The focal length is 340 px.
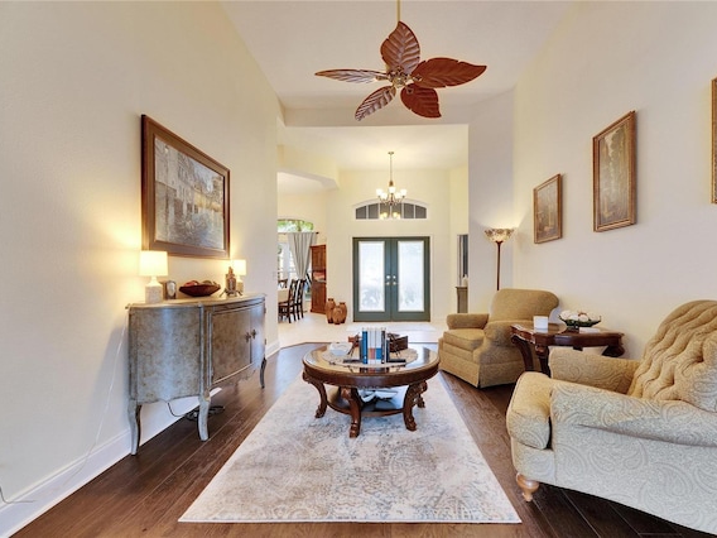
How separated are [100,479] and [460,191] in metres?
7.41

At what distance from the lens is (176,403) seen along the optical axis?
114 inches

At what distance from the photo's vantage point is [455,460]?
2.07m

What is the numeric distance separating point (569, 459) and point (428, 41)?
166 inches

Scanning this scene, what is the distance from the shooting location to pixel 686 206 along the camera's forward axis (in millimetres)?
1986

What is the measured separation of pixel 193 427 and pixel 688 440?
9.97 feet

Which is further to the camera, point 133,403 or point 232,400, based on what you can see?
point 232,400

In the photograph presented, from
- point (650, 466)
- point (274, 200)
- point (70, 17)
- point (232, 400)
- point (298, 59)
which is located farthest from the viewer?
point (274, 200)

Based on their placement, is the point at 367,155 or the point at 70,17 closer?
the point at 70,17

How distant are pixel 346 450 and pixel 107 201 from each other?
7.24 ft

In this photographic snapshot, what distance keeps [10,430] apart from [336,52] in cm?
438

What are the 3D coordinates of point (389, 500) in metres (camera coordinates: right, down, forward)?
(0.16, 1.20, 1.73)

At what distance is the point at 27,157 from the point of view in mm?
1710

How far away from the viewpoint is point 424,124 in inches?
213

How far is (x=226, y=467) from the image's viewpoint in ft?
6.87

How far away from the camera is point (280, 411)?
2.93m

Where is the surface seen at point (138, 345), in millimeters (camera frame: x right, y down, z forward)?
(-1452, 506, 2314)

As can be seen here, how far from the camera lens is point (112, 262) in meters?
2.25

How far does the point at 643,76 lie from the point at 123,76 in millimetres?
3618

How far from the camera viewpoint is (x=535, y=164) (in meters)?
4.12

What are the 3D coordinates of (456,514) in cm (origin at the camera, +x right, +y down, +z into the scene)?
(48, 119, 161)

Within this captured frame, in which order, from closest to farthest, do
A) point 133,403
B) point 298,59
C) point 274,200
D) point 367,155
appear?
point 133,403
point 298,59
point 274,200
point 367,155

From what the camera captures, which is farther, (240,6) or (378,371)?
(240,6)
